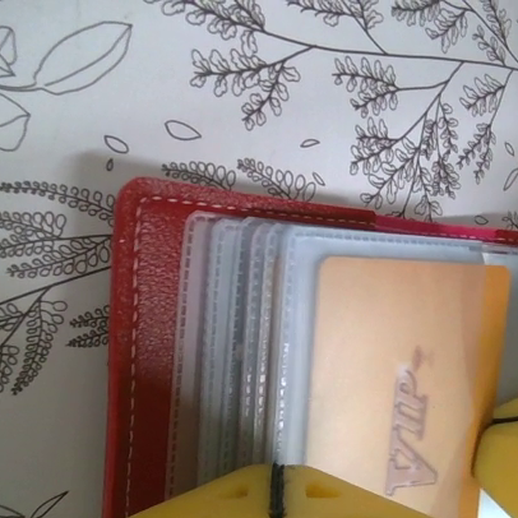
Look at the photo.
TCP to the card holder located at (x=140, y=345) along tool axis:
0.2 inches
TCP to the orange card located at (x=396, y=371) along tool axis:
0.8 inches
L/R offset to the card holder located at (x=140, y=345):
left by 0.9 inches
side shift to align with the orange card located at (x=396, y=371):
right by 1.0 inches
